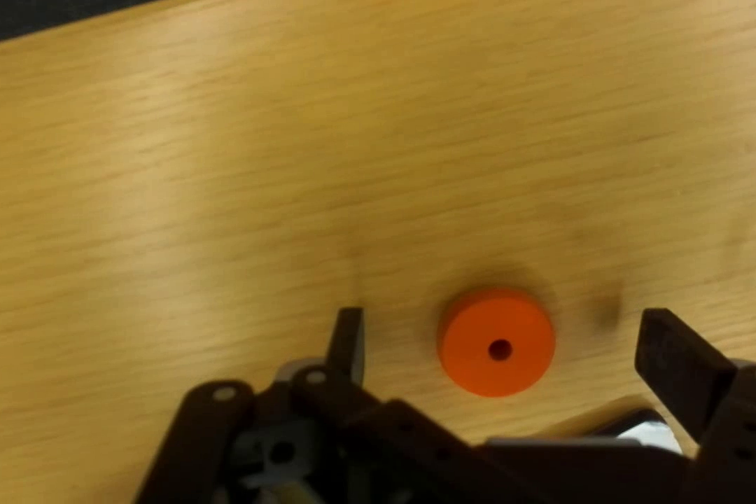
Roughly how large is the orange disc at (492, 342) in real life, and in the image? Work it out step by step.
Real size ≈ 3.6 cm
Endpoints: (438, 342), (554, 342)
Size in pixels = 554 - 438 = 116 px
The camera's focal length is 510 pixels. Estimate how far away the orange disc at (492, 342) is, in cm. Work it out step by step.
Distance from the camera = focal length * real size / size in pixels = 510 * 3.6 / 116 = 15.8 cm
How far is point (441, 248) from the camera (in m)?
0.16
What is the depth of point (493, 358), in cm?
16.2
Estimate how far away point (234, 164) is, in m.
0.15
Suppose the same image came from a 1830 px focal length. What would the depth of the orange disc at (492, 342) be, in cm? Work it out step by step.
Distance from the camera = focal length * real size / size in pixels = 1830 * 3.6 / 116 = 56.8 cm
